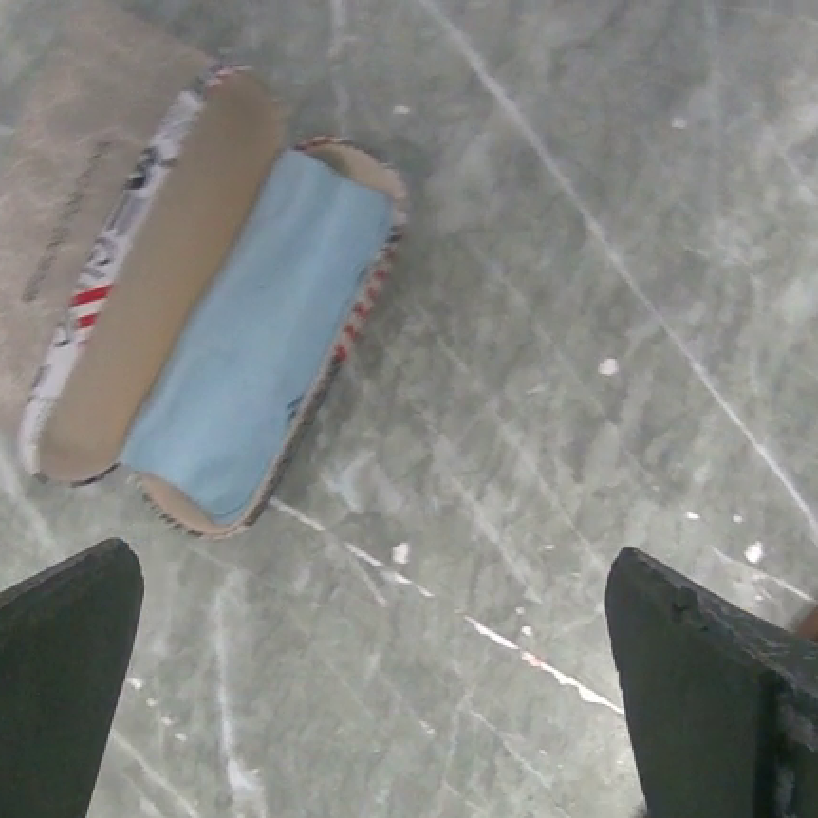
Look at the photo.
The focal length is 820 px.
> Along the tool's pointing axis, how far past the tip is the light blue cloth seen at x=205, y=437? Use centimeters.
13.2 centimeters
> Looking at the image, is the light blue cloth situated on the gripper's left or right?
left
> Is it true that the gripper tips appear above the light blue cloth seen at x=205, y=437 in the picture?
no
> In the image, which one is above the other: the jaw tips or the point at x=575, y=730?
the jaw tips
